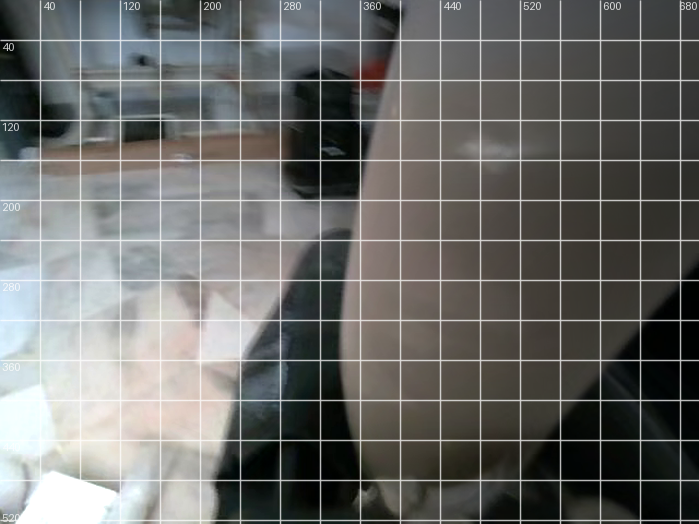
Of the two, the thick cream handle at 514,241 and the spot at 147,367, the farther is the spot at 147,367.
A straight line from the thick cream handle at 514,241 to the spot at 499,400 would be 26 millimetres long.
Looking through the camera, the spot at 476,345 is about 63 millimetres away.
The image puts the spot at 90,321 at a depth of 1068 millimetres.
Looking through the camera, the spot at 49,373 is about 947 millimetres away.
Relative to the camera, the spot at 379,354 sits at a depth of 70 millimetres.
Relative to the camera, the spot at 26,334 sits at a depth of 1029 millimetres.
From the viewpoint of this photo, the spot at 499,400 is 66 millimetres away.
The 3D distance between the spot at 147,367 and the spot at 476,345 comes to 1047 millimetres.
